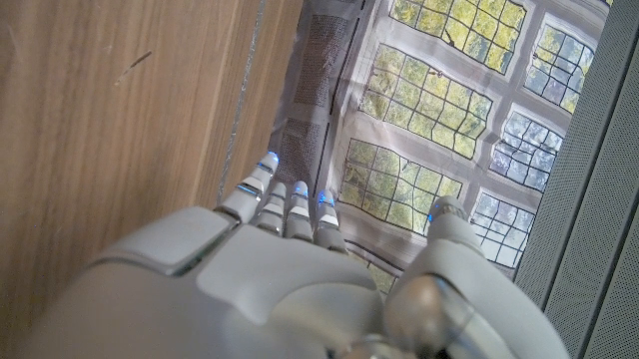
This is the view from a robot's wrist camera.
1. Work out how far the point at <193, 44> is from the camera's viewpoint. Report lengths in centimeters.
20.8 cm.
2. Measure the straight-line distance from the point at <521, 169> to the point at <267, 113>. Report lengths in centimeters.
72.8 cm.
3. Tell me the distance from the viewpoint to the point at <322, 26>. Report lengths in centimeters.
55.5 cm.
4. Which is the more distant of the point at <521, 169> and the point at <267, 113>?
The point at <521, 169>.
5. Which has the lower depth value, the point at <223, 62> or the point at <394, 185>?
The point at <223, 62>.
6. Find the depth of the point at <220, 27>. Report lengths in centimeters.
24.3 cm.
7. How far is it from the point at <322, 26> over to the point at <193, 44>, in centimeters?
44.4 cm.
